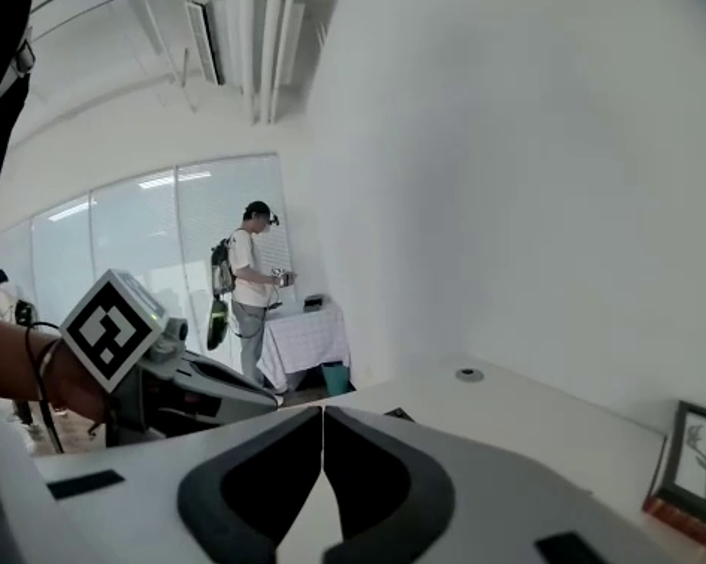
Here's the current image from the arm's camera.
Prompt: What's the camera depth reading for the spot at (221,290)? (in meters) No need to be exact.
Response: It's 1.6 metres away.

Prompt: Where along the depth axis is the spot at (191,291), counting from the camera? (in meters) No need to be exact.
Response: The depth is 1.9 metres.

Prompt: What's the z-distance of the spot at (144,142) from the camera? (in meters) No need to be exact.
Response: Roughly 1.6 metres from the viewpoint.

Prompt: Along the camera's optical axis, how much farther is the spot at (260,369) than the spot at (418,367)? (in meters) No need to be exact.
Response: by 0.6 metres

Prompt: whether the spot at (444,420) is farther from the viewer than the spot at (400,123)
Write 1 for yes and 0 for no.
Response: 0

